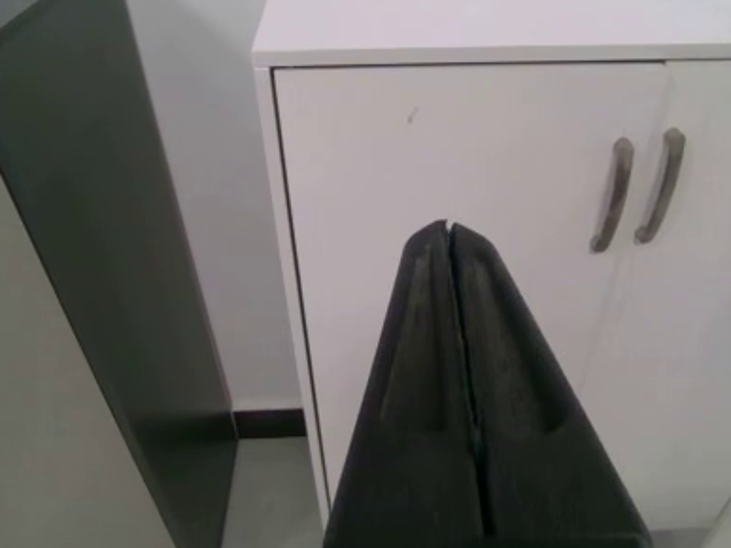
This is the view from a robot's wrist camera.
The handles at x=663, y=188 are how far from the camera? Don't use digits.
Forty-four centimetres.
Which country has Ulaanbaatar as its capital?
Ulaanbaatar is the capital of Mongolia.
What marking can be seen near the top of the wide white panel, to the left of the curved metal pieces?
There is a small, faint grey smudge or scuff on it.
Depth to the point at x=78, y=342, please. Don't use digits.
Fifty-three centimetres.
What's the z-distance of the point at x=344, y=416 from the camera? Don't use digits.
Sixty centimetres.
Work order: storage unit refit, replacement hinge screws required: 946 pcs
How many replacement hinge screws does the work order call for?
946 pcs
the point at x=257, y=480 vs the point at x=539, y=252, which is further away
The point at x=257, y=480.
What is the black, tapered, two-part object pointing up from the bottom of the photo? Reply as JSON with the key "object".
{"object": "gripper"}
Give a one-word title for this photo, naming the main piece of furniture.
Cabinet
